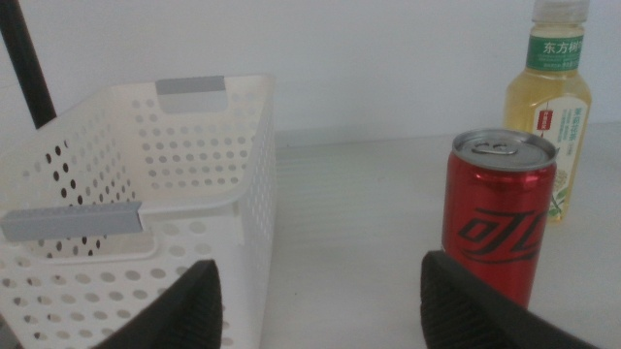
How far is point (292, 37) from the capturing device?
56.4cm

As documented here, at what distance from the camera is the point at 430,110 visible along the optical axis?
2.017ft

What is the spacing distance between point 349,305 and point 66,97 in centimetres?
47.3

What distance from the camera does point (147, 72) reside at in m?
0.57

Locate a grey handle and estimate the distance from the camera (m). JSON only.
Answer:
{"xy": [190, 86], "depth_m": 0.447}

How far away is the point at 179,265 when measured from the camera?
235mm

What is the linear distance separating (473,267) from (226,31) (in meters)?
0.43

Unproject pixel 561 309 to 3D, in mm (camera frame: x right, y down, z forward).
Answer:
(188, 101, 329)

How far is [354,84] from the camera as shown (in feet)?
1.96

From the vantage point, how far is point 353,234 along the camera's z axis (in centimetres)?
43.9

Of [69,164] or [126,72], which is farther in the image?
[126,72]

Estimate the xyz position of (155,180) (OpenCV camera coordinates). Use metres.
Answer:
(-0.172, 0.007, 0.492)

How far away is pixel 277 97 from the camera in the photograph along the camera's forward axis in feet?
1.98

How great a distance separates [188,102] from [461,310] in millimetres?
407

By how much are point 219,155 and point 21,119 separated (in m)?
0.29

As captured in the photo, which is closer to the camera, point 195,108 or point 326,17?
point 195,108

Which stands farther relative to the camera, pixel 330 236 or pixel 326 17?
pixel 326 17

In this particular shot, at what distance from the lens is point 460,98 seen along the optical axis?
1.993 ft
